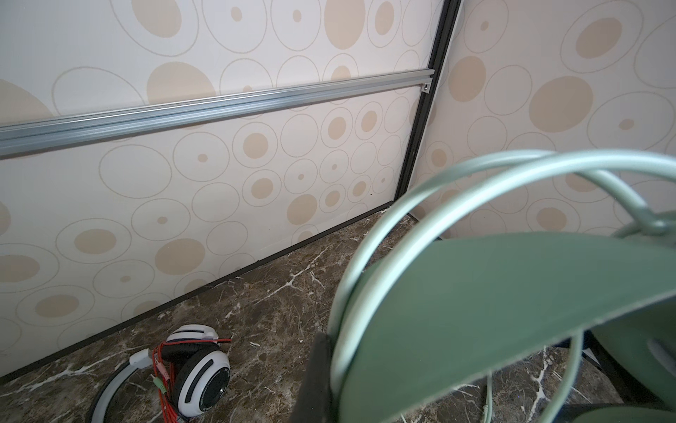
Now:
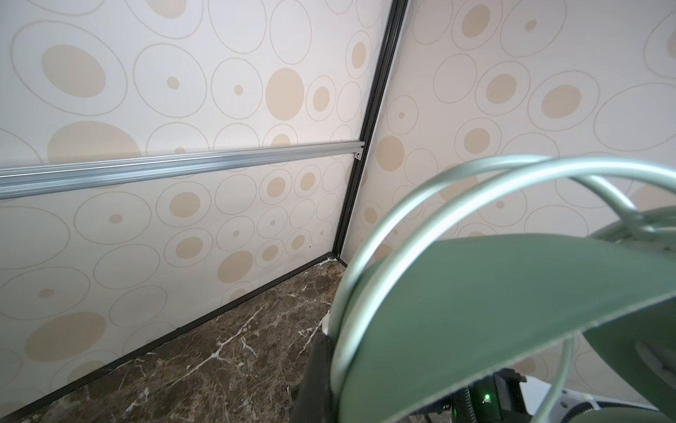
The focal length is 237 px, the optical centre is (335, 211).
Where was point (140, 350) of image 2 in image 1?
[231, 274]
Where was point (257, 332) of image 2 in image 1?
[323, 268]
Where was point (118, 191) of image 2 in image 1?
[202, 132]
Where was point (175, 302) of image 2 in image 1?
[254, 238]
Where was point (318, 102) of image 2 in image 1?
[381, 23]
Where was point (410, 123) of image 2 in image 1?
[496, 34]
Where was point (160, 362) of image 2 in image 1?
[246, 285]
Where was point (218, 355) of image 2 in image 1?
[291, 284]
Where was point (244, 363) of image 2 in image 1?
[314, 292]
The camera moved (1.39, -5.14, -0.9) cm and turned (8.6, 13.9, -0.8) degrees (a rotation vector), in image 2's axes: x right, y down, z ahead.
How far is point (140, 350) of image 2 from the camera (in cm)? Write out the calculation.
In image 1: (231, 274)
Lens distortion: small, but non-square pixels can throw off triangulation
Estimated depth: about 56.1 cm
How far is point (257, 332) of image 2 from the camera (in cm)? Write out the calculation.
In image 1: (323, 268)
Lens distortion: small, but non-square pixels can throw off triangulation
Estimated depth: about 64.0 cm
